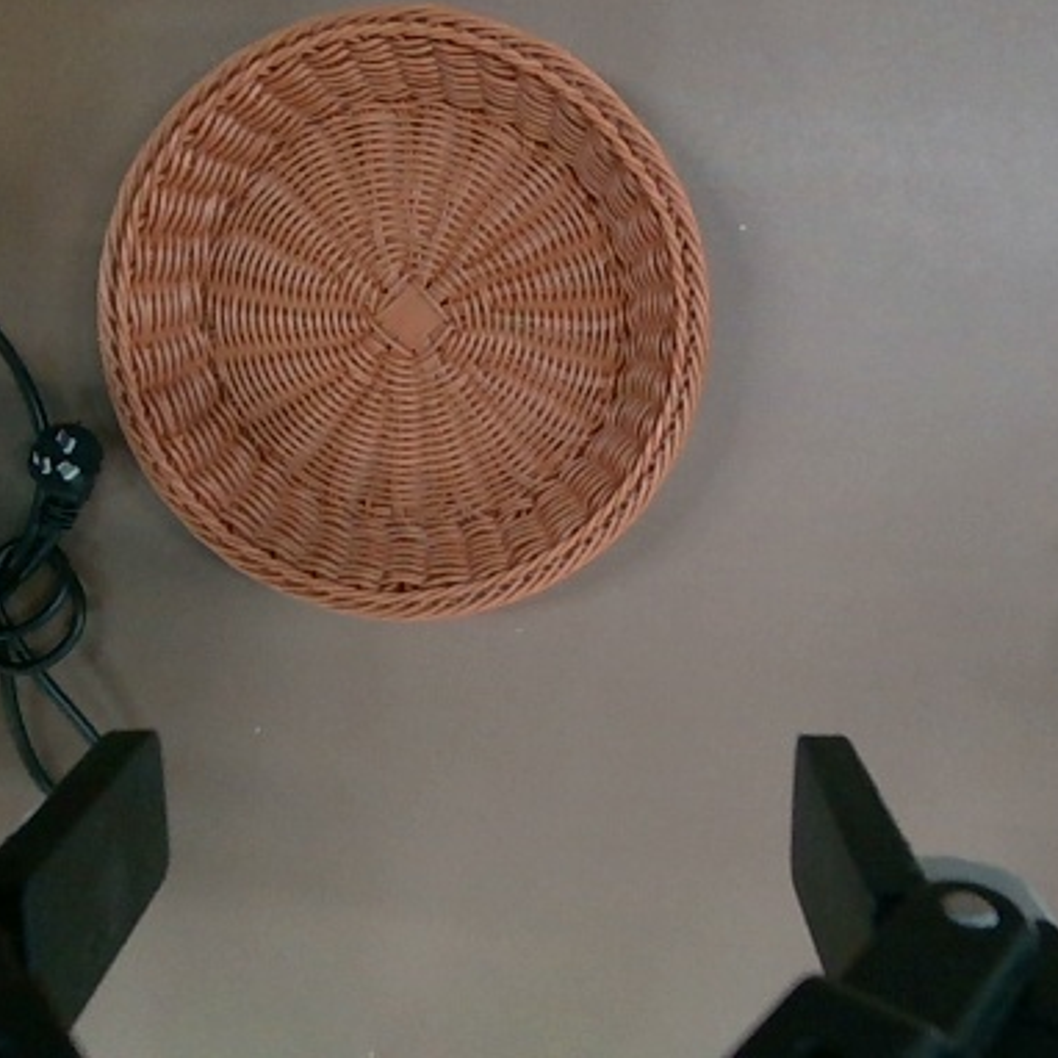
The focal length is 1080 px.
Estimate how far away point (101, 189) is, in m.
0.558
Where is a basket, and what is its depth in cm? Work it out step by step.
Location: (402, 289)
Endpoints: (404, 9), (404, 619)
Size in the image = 619 − 9 = 610 px
Physical size ≈ 29.0 cm
Depth = focal length × physical size ÷ size in the image = 1080 × 29.0 ÷ 610 = 51.3 cm
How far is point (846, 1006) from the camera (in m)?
0.085
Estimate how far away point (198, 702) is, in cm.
59.9
